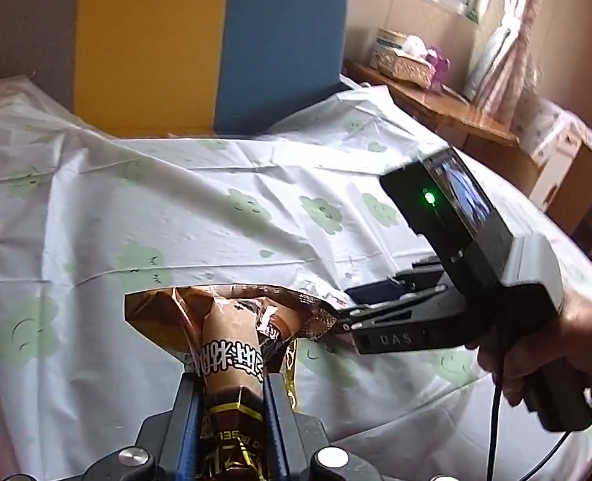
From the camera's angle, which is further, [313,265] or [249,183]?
[249,183]

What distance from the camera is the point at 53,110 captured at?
0.659m

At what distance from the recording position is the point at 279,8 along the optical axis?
92.0 centimetres

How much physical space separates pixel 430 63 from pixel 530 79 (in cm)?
67.3

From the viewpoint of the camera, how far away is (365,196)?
500 mm

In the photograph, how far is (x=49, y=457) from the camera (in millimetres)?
153

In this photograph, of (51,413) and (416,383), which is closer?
(51,413)

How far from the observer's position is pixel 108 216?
326 mm

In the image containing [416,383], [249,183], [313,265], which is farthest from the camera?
[249,183]

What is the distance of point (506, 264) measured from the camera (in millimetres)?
191

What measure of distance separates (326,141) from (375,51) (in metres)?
0.669

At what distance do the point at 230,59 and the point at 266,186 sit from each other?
0.662 m

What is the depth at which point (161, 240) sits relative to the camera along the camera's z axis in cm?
31.9

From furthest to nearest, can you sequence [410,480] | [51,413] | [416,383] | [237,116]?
[237,116] > [416,383] > [410,480] > [51,413]

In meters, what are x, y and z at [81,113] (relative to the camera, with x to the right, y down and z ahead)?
(-0.535, -0.347, 0.833)

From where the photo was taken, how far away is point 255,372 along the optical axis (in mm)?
106

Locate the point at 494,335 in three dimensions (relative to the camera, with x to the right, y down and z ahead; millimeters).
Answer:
(113, 48, 188)

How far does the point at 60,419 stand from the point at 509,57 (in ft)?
6.278

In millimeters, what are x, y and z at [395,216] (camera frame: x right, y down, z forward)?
(130, -32, 485)

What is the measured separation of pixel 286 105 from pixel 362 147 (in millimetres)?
299

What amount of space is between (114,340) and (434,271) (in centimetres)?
23.4

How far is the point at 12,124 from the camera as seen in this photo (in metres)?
0.431

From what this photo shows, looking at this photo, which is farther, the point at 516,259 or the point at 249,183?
the point at 249,183
